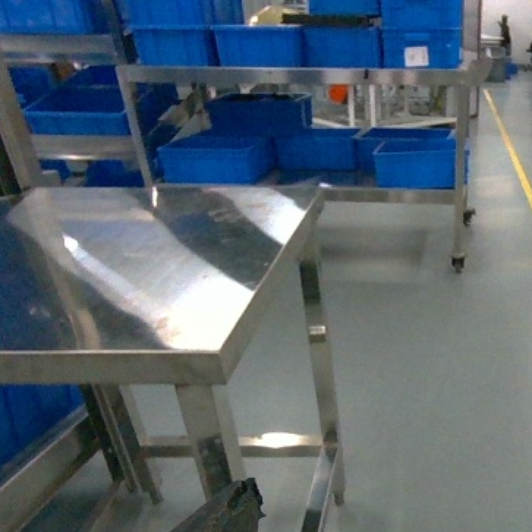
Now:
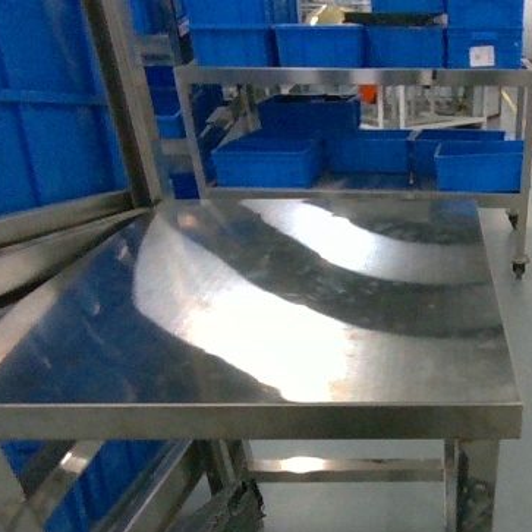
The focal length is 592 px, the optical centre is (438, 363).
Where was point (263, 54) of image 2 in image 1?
[203, 54]
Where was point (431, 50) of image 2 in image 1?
[367, 50]
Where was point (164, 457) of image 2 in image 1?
[56, 431]
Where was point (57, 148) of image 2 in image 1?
out of view
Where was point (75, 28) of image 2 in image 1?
out of view
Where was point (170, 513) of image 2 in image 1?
[57, 482]
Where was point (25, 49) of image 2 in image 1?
out of view
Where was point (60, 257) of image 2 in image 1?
out of view
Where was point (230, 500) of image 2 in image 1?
on the gripper
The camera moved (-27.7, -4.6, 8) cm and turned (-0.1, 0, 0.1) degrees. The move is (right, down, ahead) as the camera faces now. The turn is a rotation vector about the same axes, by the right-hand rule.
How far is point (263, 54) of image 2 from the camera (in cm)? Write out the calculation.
Match in image 1: (203, 54)
Lens distortion: small
Without the rotation = (203, 54) rotated by (0.1, 0, -0.1) degrees = (202, 53)
Parallax in x = 202 − 263 = -61 px
Pixels from centre = 202 − 438 = -236 px
Depth = (focal length × move right − pixels from centre × move ahead) ÷ parallax = (592 × (-27.7) − (-236) × 8) ÷ (-61) = (-16398.4 − (-1888)) ÷ (-61) = -14510.4 ÷ (-61) = 237.9 cm
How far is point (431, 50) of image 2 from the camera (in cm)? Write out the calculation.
Match in image 1: (367, 50)
Lens distortion: small
Without the rotation = (367, 50) rotated by (0.1, 0, -0.1) degrees = (366, 49)
Parallax in x = 366 − 431 = -65 px
Pixels from centre = 366 − 438 = -72 px
Depth = (focal length × move right − pixels from centre × move ahead) ÷ parallax = (592 × (-27.7) − (-72) × 8) ÷ (-65) = (-16398.4 − (-576)) ÷ (-65) = -15822.4 ÷ (-65) = 243.4 cm
